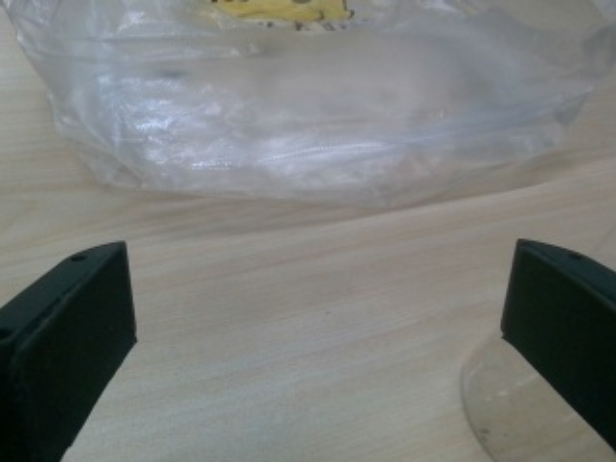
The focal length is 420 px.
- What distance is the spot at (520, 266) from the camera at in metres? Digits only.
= 0.094
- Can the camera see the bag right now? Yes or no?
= yes
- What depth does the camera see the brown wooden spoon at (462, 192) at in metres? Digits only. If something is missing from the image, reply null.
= null
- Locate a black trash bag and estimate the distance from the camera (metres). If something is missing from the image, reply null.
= null
